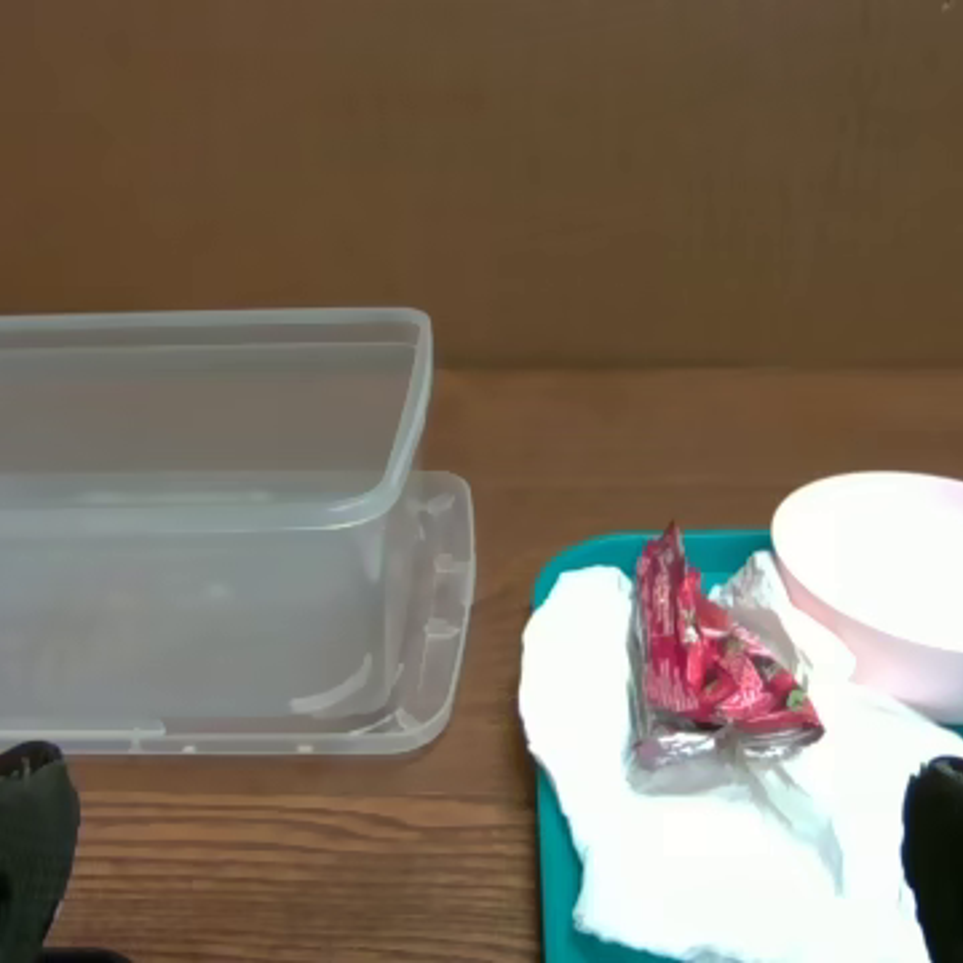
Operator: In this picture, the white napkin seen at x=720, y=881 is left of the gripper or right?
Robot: From what I can see, right.
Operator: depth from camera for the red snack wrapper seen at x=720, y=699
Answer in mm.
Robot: About 297 millimeters from the camera.
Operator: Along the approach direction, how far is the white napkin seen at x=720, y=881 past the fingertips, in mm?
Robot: Approximately 104 millimeters.
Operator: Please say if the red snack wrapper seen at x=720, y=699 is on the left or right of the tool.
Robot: right
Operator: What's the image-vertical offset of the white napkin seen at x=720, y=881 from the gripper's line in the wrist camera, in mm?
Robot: Looks like 141 millimeters down.
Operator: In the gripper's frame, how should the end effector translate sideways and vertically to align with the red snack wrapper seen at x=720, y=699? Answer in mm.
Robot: Shift 77 millimeters right and 124 millimeters down.
